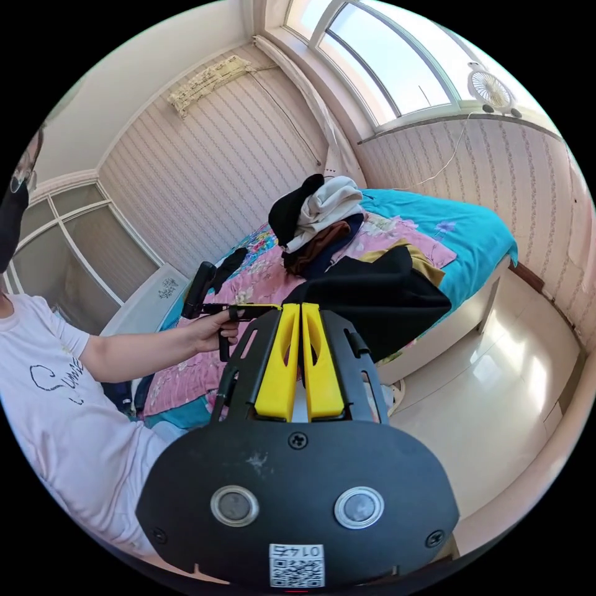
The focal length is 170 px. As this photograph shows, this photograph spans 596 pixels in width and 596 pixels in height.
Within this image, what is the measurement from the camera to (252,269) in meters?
1.134

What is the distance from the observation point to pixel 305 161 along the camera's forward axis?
1.740 meters

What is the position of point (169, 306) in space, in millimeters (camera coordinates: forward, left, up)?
(1834, 1605, -25)

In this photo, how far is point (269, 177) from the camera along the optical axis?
1.796 metres

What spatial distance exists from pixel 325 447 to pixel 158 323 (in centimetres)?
222.0

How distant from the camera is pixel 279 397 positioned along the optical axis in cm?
6.3

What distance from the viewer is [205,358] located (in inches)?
30.40

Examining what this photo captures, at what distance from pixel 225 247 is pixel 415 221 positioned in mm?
2281

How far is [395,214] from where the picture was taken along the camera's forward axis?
0.732 m

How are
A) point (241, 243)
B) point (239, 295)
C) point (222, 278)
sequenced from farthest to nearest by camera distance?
point (241, 243), point (222, 278), point (239, 295)

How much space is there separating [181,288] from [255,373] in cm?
263.4

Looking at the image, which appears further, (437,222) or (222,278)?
(222,278)

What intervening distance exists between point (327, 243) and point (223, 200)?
191.8 centimetres

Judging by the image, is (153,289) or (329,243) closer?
(329,243)

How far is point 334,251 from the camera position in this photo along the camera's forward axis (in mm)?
688

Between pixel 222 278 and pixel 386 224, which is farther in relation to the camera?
pixel 222 278

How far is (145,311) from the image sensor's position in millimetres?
1513

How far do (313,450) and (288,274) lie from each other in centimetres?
83.8

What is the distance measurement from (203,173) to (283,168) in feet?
3.254

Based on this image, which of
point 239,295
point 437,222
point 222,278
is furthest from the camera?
point 222,278

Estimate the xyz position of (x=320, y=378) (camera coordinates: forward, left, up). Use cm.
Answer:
(7.0, -0.9, -3.1)

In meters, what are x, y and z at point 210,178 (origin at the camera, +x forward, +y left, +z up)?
(1.647, 1.081, 1.533)

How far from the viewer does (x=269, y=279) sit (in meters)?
0.934
